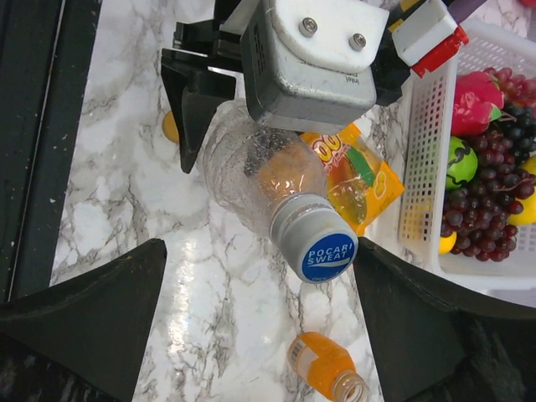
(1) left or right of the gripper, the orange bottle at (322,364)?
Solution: That's right.
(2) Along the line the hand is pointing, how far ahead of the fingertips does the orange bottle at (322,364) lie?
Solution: 23mm forward.
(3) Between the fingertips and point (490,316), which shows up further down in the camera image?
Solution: In the camera image, point (490,316) appears further down.
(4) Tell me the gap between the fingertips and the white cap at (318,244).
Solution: About 33mm straight-line.
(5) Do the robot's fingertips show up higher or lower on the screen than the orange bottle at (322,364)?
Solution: In the picture, the robot's fingertips appear higher than the orange bottle at (322,364).
